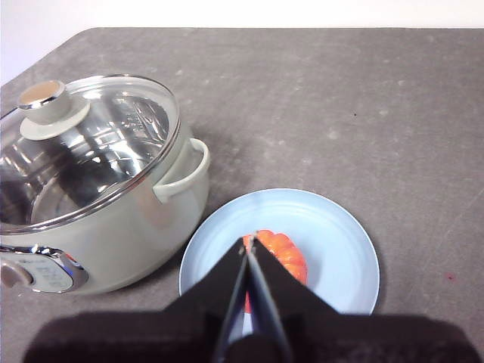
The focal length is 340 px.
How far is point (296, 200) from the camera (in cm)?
40.8
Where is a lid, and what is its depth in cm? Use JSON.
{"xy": [91, 148], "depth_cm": 44.3}
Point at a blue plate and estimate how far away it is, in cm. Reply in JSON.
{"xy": [333, 241], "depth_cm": 37.5}
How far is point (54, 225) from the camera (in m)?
0.280
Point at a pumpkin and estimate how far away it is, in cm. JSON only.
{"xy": [282, 252], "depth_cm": 31.8}
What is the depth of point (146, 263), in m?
0.350
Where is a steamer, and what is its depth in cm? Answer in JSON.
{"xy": [144, 218], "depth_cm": 31.9}
